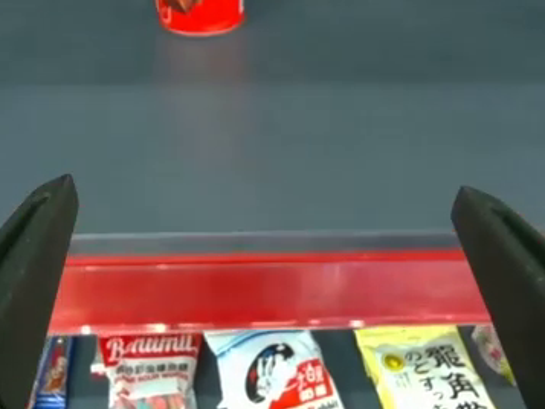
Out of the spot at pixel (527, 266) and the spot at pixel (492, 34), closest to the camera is the spot at pixel (527, 266).
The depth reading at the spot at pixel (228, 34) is 14.4 inches.
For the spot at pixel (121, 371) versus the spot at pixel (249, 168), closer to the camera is the spot at pixel (249, 168).
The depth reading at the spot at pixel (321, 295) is 9.3 inches.
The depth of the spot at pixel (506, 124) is 11.9 inches.
